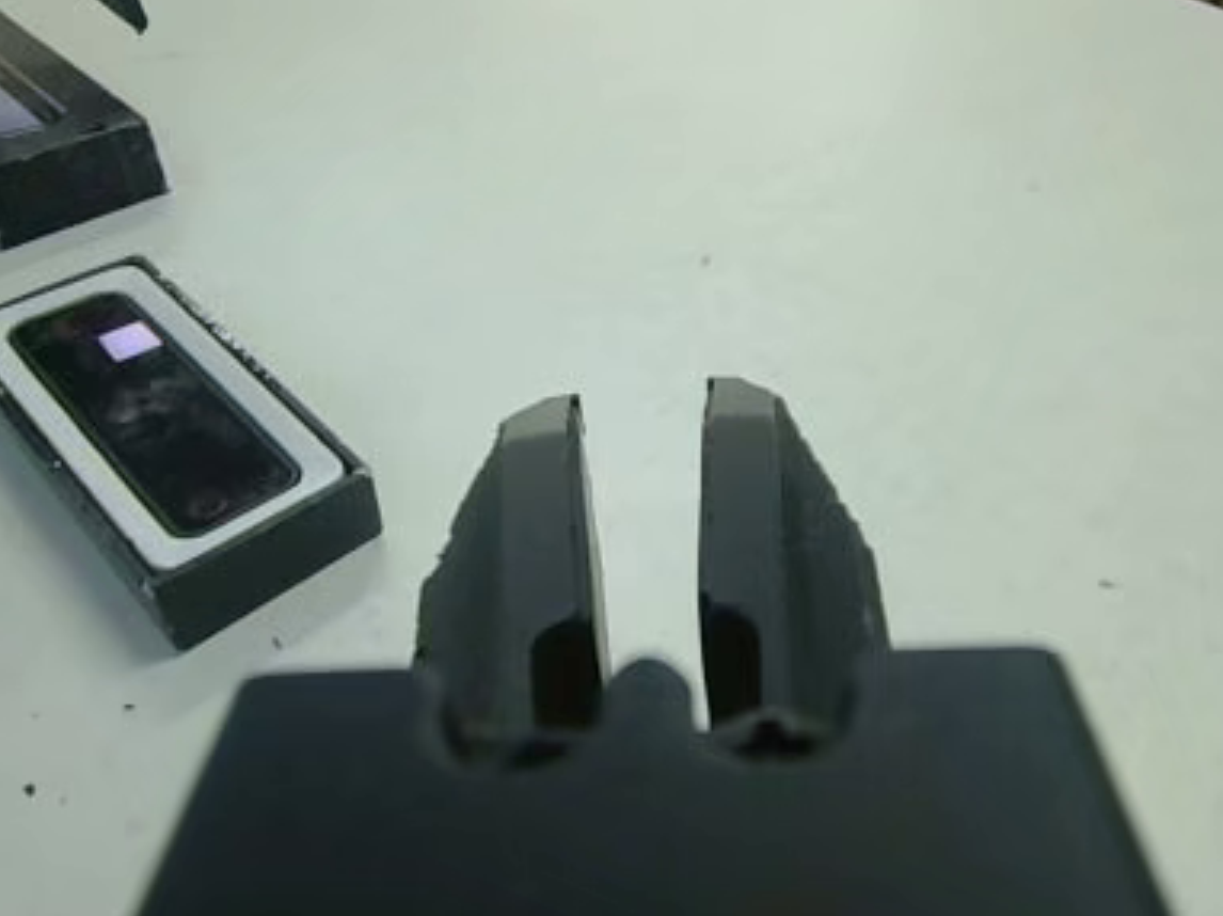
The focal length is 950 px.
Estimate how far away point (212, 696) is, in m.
0.189
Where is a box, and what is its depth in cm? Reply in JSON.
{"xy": [200, 574], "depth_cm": 18.7}
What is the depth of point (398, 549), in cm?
21.7
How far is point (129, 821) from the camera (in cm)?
17.1
